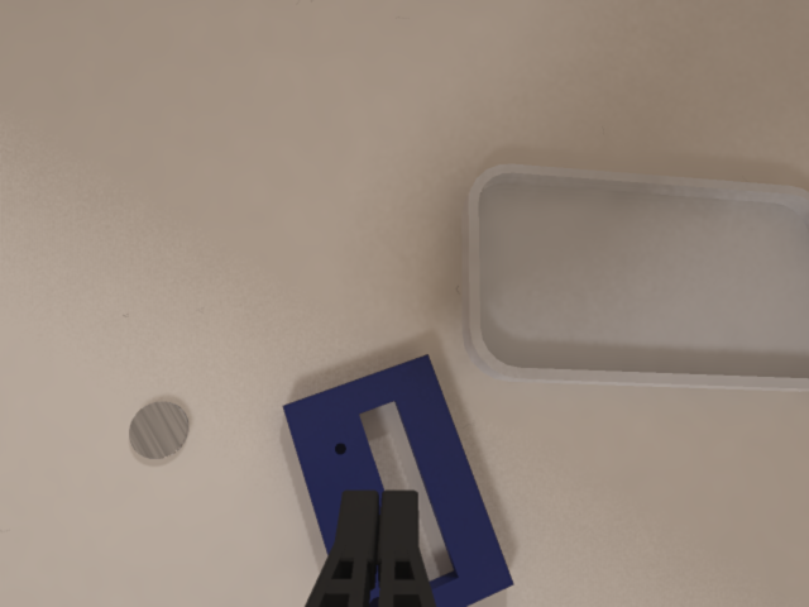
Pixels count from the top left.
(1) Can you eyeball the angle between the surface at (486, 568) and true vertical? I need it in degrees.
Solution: 90°
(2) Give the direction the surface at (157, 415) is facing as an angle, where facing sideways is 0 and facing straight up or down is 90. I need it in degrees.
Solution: 90°
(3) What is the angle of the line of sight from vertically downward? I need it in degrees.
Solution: 15°
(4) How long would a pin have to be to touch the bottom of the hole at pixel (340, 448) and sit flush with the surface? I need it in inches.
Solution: 0.2 inches
